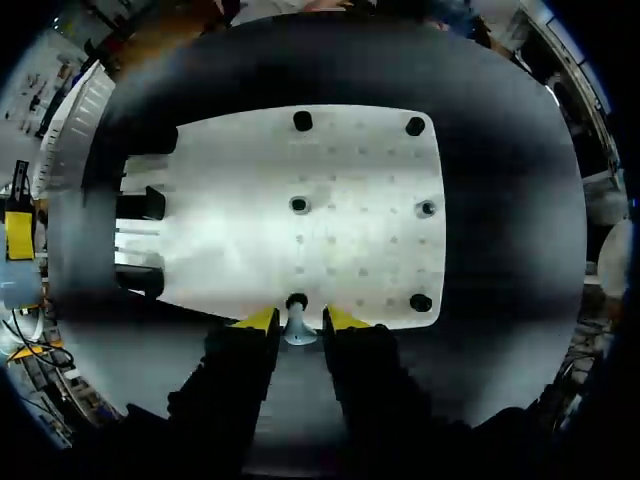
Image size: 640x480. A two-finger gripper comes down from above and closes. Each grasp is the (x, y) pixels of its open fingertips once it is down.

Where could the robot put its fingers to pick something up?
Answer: [[155, 237], [182, 179]]

